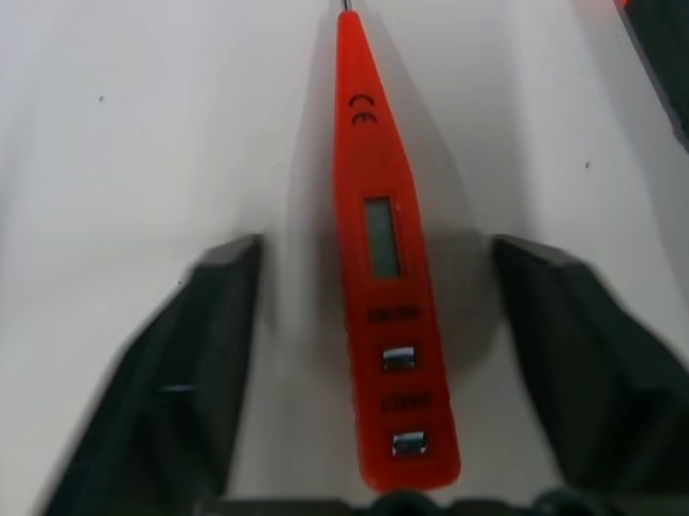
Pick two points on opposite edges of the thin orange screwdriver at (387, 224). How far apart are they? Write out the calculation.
Actual span ≈ 1.6 cm
Edge pixels: (337, 232), (419, 220)
Span in pixels = √((419 − 337)² + (232 − 220)²) = 83 px
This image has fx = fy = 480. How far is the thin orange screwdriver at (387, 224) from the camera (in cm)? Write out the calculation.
Distance = focal length × actual span ÷ span in pixels = 480 × 1.6 ÷ 83 = 9.3 cm
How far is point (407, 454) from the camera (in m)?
0.082
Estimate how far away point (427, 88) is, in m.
0.113
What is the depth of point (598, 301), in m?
0.072
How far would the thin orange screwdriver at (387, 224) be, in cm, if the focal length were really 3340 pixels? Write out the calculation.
Distance = focal length × actual span ÷ span in pixels = 3340 × 1.6 ÷ 83 = 64.4 cm
